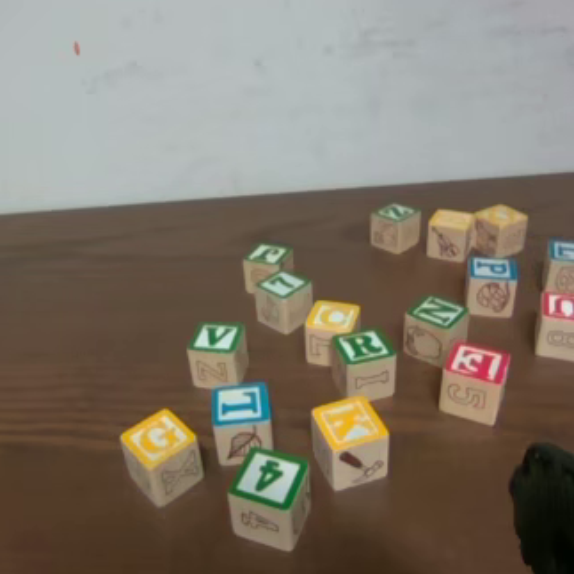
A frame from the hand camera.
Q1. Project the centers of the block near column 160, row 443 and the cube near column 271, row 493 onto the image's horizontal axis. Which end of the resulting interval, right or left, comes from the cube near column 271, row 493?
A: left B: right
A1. B

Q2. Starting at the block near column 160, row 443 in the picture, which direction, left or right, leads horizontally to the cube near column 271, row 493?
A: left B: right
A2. B

